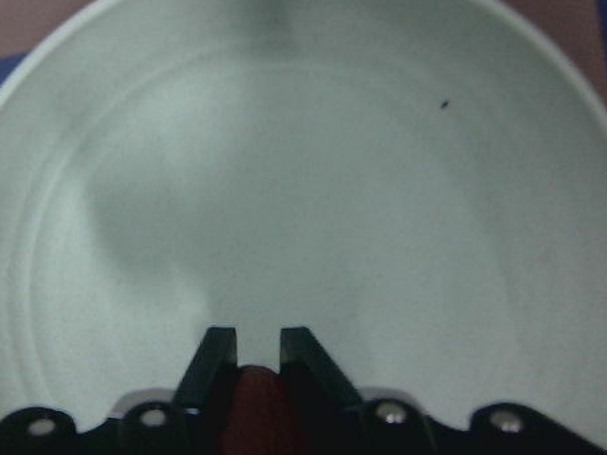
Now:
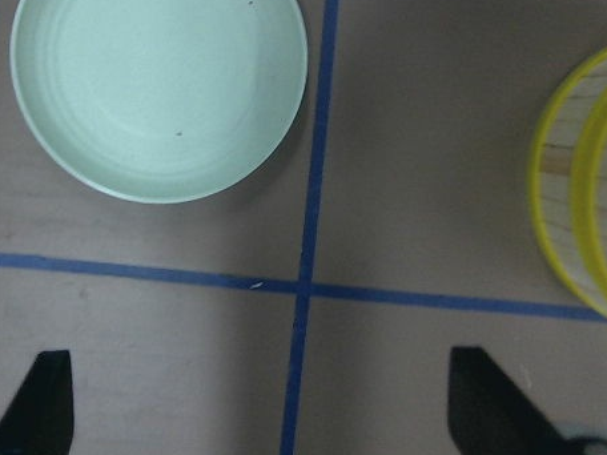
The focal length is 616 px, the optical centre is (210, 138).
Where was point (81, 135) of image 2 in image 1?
out of view
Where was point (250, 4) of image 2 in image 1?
[450, 113]
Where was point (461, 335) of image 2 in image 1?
out of view
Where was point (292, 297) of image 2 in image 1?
out of view
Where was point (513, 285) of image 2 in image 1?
out of view
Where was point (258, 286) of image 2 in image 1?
out of view
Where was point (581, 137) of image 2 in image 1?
out of view
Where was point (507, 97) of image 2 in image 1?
out of view
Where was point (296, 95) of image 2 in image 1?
out of view
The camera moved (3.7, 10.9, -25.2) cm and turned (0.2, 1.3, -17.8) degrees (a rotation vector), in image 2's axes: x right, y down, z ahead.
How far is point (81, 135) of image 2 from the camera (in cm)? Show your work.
Match in image 1: out of view, so can't triangulate
Depth: about 43.8 cm
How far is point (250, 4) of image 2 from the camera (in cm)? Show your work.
Match in image 1: (450, 113)
Lens distortion: small
With the camera's turn undone = (450, 113) rotated by (-0.2, -1.3, 17.8) degrees = (430, 187)
Parallax in y = 187 - 4 = 183 px
Pixels from centre = 187 - 138 = 49 px
Depth = (focal length * move down - pixels from centre * move ahead) / parallax = (616 * 10.9 - 49 * (-25.2)) / 183 = (6714.4 - (-1234.8)) / 183 = 7949.2 / 183 = 43.4 cm
